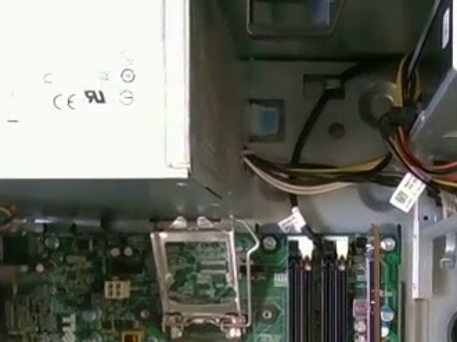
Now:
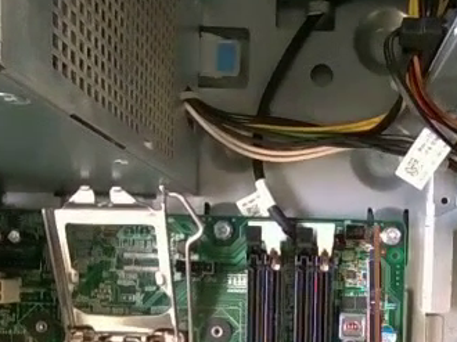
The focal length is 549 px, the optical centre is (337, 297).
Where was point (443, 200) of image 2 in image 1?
[425, 217]
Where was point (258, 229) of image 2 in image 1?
[296, 242]
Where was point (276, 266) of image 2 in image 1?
[308, 267]
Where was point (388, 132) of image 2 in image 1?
[385, 170]
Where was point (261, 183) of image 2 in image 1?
[295, 209]
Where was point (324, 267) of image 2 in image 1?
[342, 267]
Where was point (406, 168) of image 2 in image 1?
[396, 197]
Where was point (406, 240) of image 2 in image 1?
[399, 246]
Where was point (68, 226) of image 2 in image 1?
[166, 244]
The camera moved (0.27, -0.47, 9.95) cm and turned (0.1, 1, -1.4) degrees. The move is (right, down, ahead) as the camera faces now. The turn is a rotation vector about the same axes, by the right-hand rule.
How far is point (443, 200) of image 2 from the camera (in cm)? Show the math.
In image 1: (425, 217)
Lens distortion: small
With the camera's turn undone = (425, 217) rotated by (-0.1, -1, 1.4) degrees = (417, 220)
Disparity in x = 417 - 443 = -26 px
Pixels from centre = 417 - 337 = 80 px
Depth = (focal length * move right - pixels from centre * move ahead) / disparity = (549 * 0.27 - 80 * 9.95) / (-26) = (148.23 - 796) / (-26) = -647.77 / (-26) = 24.9 cm
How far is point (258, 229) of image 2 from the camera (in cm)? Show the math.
In image 1: (296, 242)
Lens distortion: small
With the camera's turn undone = (296, 242) rotated by (-0.1, -1, 1.4) degrees = (288, 242)
Disparity in x = 288 - 258 = 30 px
Pixels from centre = 288 - 337 = -49 px
Depth = (focal length * move right - pixels from centre * move ahead) / disparity = (549 * 0.27 - (-49) * 9.95) / 30 = (148.23 - (-487.55)) / 30 = 635.78 / 30 = 21.2 cm
